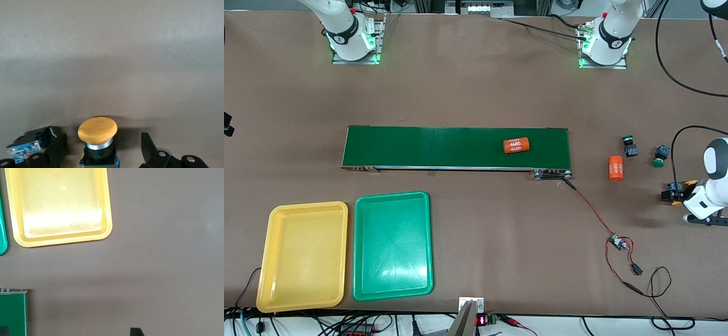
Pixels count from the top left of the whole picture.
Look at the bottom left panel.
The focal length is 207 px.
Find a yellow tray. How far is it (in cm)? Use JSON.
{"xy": [55, 188], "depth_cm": 56.6}
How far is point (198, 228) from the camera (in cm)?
60.1
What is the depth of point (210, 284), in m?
0.614
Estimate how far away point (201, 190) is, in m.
0.594
